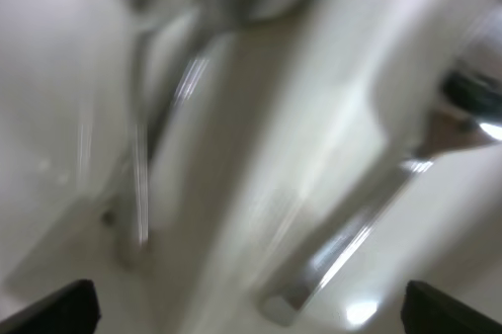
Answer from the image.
Centering the tool tip on the metal spoon seen at column 486, row 109 calls for a sideways translation of 0.073 m right.
The fingertips would draw level with the metal spoon seen at column 486, row 109 after a forward move of 0.027 m.
The TCP, moving up or down in the tool frame to center on the metal spoon seen at column 486, row 109, needs to go 0.048 m up.
